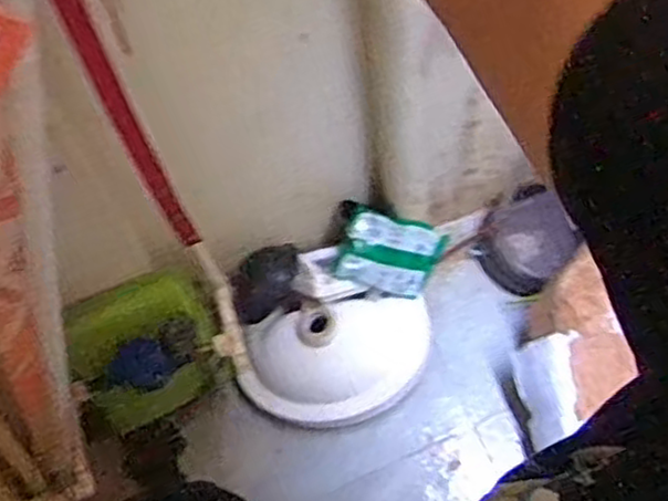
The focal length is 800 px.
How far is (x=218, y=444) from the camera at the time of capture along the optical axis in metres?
1.628

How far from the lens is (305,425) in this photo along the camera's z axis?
163.9cm

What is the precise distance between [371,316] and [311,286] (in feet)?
0.502

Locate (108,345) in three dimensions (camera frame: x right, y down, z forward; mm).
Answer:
(-408, 174, 1489)

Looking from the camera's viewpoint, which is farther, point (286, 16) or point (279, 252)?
point (279, 252)

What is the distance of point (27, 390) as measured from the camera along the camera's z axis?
3.966 feet

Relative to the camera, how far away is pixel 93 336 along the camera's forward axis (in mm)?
1480

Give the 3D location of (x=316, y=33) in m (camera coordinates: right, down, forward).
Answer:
(-0.028, -0.370, 1.376)

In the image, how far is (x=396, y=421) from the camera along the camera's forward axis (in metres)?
1.635

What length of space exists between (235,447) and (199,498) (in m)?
0.305

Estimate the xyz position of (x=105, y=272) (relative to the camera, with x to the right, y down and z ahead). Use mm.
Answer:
(-400, 39, 1440)

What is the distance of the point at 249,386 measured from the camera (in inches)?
64.58

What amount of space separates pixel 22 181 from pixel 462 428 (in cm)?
104.3

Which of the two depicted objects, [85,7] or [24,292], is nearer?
[85,7]

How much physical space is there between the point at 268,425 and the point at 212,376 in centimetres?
18.0

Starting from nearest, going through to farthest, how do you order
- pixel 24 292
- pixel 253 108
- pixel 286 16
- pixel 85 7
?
pixel 85 7, pixel 24 292, pixel 286 16, pixel 253 108

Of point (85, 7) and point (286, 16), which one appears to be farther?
point (286, 16)

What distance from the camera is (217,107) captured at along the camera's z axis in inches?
61.08

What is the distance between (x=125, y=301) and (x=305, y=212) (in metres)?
0.406

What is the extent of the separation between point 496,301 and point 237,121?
0.662 meters

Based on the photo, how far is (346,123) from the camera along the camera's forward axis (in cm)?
149.9

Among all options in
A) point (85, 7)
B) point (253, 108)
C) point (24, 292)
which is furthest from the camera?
point (253, 108)

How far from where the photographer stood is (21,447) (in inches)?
52.34
